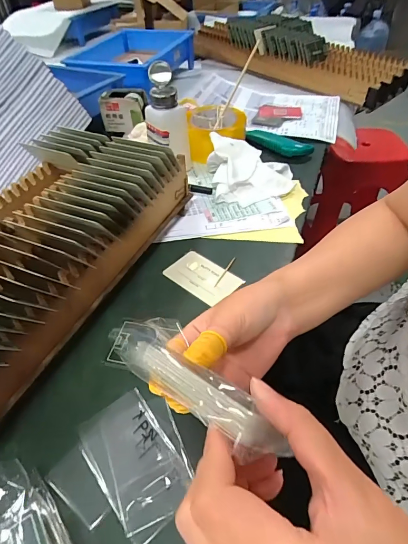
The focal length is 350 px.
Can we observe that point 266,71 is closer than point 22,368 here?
No

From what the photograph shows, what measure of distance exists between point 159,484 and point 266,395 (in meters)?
0.15

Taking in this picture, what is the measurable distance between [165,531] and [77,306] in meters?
0.20

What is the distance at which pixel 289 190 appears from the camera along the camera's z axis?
522 mm

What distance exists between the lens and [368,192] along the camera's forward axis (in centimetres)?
130.6

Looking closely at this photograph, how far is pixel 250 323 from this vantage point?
0.27 meters

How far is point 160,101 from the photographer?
0.50 metres

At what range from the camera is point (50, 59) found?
41.97 inches

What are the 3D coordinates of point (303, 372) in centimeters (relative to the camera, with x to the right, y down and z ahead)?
(12.4, 12.7, 43.5)

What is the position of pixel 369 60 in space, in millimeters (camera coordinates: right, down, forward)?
(377, -481, 803)

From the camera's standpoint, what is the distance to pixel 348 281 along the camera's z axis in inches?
13.01

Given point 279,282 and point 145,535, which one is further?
point 279,282

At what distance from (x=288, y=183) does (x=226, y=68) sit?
0.54 meters

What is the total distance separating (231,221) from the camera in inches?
19.12

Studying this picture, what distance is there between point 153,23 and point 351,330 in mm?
1096

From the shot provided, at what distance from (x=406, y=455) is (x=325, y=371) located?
0.411 feet

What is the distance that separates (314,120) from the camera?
69.8 centimetres

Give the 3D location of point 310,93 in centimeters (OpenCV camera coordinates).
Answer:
(23.6, -39.4, 77.8)

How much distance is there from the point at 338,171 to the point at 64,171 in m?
0.99

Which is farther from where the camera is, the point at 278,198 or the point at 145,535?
the point at 278,198

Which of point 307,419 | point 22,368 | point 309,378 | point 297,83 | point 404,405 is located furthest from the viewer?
point 297,83

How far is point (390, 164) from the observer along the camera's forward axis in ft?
3.88

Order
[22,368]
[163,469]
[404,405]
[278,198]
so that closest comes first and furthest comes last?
[163,469] → [22,368] → [404,405] → [278,198]
